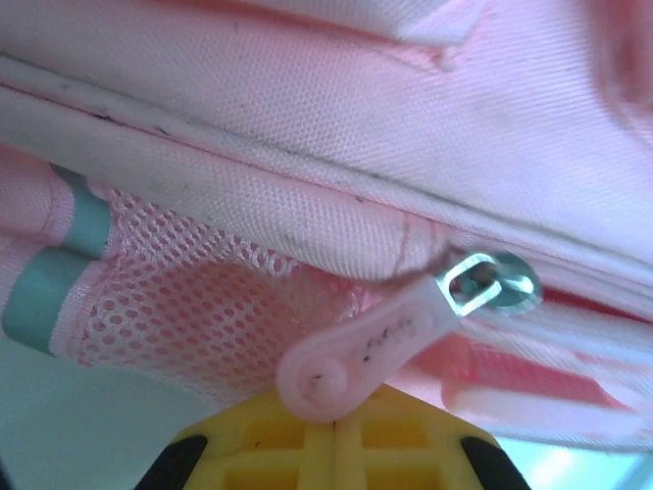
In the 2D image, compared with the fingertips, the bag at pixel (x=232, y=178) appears higher.
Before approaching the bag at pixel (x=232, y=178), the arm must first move 1.9 centimeters to the left and 5.0 centimeters up.
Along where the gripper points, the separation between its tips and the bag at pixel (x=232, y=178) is 0.6 centimeters.
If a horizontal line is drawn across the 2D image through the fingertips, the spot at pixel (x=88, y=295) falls above it.
